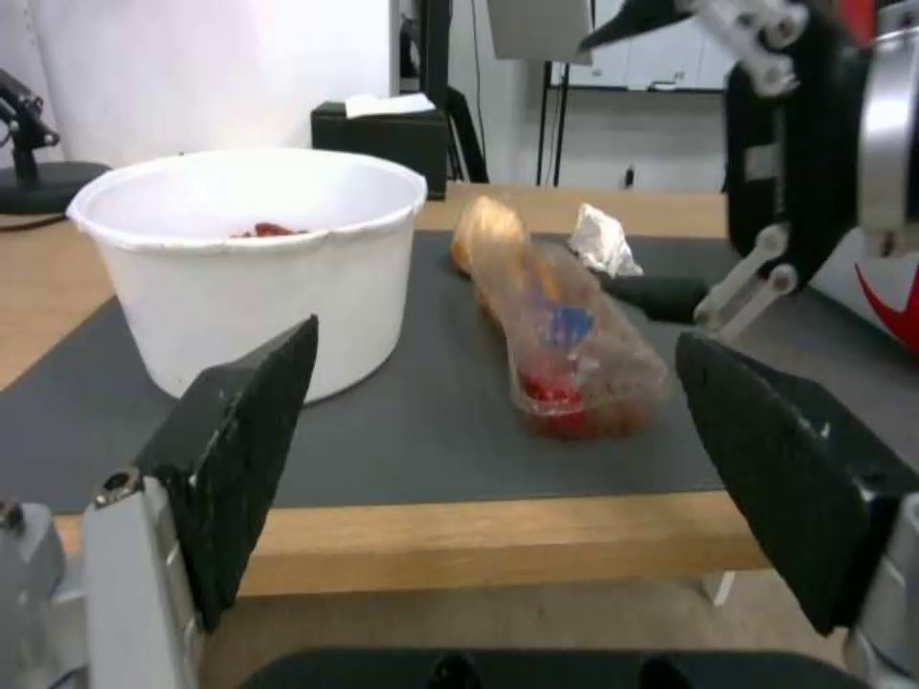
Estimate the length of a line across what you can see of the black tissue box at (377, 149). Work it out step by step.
Real span: about 19.5 cm
Opposite edges: (312, 145), (446, 155)
Apparent span = sqrt((446 - 312)^2 + (155 - 145)^2) = 134 px
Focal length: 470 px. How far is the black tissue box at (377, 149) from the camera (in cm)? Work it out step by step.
Depth = focal length * real span / apparent span = 470 * 19.5 / 134 = 68.4 cm
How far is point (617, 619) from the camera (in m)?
1.10
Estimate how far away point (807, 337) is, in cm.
40.3
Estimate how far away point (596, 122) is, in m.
3.30
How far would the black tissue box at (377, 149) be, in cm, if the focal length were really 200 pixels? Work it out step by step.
Depth = focal length * real span / apparent span = 200 * 19.5 / 134 = 29.1 cm
